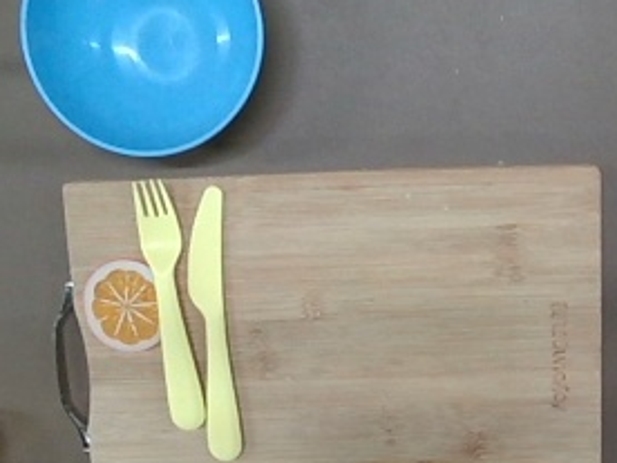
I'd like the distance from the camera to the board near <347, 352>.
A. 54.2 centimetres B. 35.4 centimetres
A
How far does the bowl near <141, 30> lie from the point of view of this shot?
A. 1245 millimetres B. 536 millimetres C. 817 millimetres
B
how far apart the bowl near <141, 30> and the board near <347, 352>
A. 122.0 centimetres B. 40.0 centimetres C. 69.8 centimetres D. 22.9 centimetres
D
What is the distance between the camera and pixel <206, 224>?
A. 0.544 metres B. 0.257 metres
A
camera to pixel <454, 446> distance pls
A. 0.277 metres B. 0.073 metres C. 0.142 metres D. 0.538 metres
D
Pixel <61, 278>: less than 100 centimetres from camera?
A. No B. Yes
B
